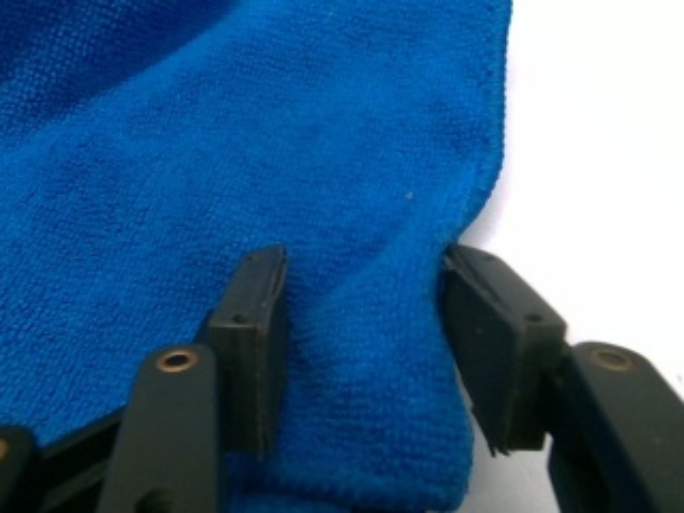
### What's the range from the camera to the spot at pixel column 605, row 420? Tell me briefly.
5.5 centimetres, roughly.

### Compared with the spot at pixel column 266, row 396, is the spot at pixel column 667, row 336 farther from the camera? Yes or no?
yes

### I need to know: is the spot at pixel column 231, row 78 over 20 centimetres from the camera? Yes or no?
no

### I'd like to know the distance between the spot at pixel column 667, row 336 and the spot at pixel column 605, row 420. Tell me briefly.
The distance is about 7.5 centimetres.

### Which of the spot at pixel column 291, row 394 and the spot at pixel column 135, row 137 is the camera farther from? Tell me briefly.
The spot at pixel column 135, row 137 is farther.

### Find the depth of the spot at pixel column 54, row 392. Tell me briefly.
I'd estimate 9.0 centimetres.

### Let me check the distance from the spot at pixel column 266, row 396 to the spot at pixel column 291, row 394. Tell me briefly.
Approximately 1.7 centimetres.

